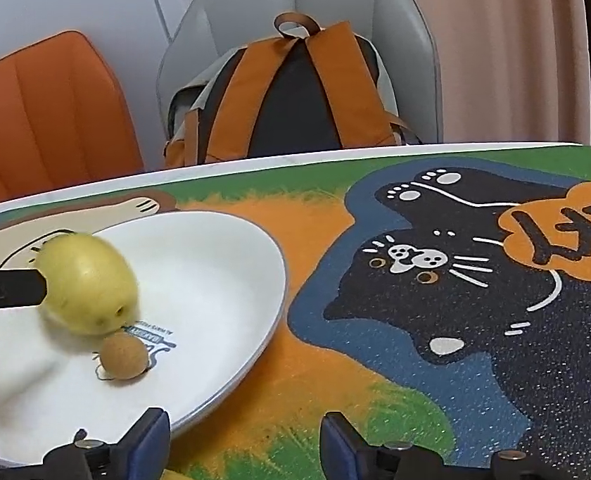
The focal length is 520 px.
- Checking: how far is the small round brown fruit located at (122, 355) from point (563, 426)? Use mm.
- About 221 millimeters
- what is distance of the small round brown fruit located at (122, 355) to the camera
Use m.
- About 0.261 meters
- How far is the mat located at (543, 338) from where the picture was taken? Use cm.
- About 24.5 centimeters
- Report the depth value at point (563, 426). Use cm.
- About 19.9 centimeters
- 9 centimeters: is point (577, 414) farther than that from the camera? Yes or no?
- Yes
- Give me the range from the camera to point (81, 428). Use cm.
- About 24.2 centimeters
